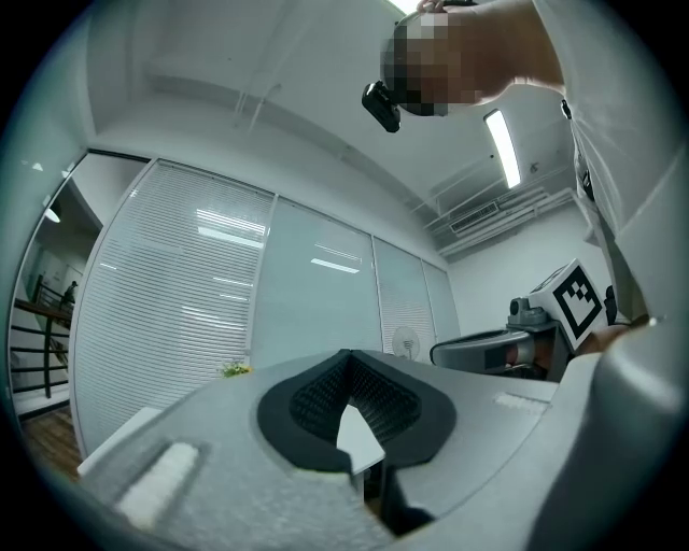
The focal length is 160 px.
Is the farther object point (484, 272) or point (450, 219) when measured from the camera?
point (450, 219)

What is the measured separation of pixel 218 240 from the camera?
895mm

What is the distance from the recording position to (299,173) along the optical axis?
1491mm

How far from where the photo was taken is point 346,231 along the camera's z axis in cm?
161.5

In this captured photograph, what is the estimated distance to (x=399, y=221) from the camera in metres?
2.42

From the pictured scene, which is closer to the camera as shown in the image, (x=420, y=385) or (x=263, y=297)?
(x=420, y=385)

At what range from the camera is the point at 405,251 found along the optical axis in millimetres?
2183

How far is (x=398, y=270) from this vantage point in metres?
1.93

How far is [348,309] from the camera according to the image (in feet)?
4.29

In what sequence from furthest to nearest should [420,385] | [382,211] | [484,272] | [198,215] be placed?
[484,272] → [382,211] → [198,215] → [420,385]

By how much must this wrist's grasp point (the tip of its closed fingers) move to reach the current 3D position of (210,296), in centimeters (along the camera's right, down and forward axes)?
(-78.9, 7.7, 66.9)

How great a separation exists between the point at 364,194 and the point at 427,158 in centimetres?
106.6

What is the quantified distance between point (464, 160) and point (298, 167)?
7.568ft

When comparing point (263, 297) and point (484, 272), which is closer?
point (263, 297)

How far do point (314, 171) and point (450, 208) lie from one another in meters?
2.55

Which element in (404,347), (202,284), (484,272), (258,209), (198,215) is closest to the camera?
(202,284)

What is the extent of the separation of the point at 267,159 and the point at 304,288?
1.32 m

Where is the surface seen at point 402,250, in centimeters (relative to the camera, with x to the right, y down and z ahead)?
(77.8, -32.8, 214.9)

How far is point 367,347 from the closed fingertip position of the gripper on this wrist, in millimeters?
1308

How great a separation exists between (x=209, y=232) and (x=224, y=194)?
36.7cm

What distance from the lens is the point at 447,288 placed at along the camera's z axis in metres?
2.74

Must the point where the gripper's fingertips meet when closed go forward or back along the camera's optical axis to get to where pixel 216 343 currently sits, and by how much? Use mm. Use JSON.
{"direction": "forward", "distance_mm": 606}

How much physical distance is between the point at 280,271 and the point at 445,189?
2.73 m

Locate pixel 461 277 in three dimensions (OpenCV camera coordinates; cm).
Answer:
(231.0, 6.2, 284.2)

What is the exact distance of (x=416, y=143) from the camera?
167.6cm

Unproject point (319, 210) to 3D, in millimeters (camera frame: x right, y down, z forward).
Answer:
(-247, -602, 1462)

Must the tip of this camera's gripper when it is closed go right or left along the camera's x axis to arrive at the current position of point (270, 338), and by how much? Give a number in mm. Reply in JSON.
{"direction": "left", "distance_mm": 463}
